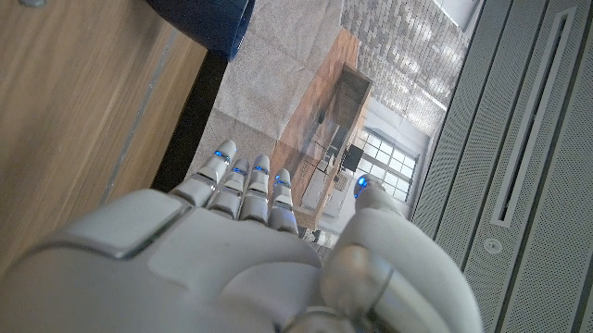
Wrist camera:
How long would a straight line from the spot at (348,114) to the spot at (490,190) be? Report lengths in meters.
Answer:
1.104 meters
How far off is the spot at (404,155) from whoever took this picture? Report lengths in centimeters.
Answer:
76.3 centimeters
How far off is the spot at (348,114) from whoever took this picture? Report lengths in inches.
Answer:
26.6 inches
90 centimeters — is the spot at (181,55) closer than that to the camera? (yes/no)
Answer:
yes
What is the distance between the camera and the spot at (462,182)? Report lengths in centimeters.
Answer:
131.6 centimeters
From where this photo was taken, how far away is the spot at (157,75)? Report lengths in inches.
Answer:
13.1 inches
